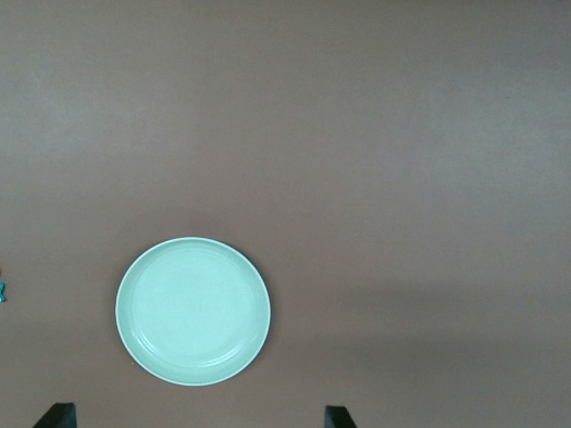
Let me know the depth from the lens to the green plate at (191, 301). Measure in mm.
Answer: Approximately 556 mm.
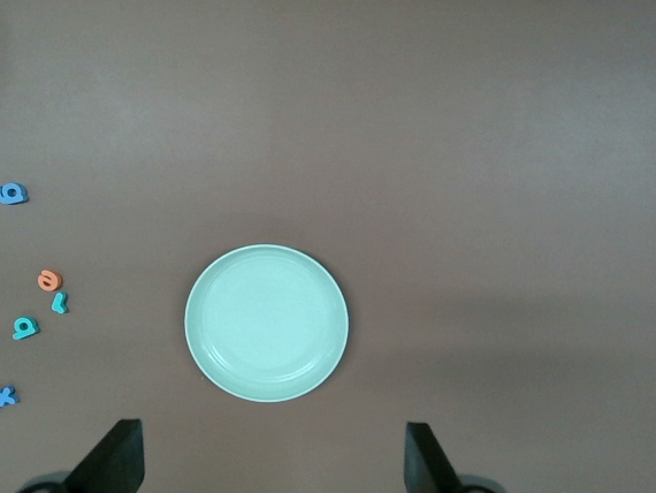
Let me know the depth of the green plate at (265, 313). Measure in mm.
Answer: Approximately 557 mm.
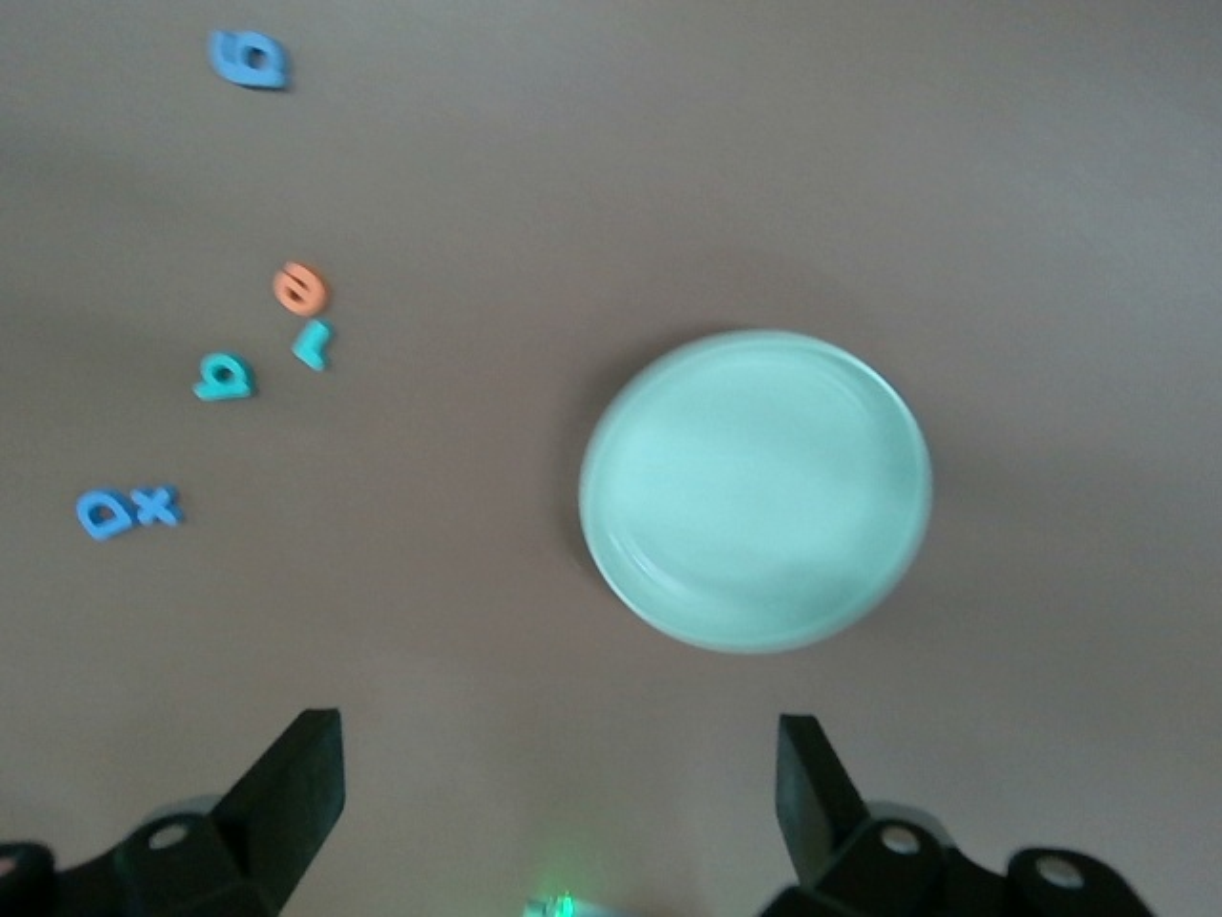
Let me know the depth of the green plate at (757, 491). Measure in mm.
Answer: Approximately 444 mm.
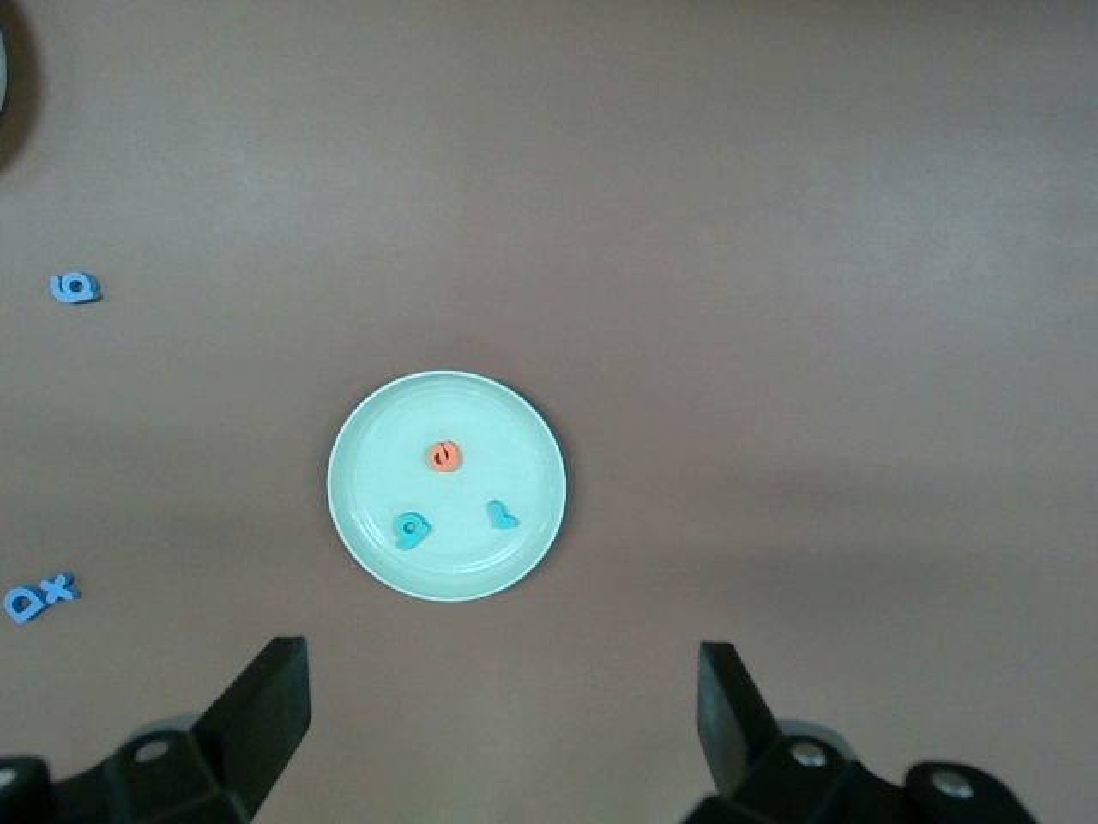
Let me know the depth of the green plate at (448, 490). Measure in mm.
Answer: Approximately 572 mm.
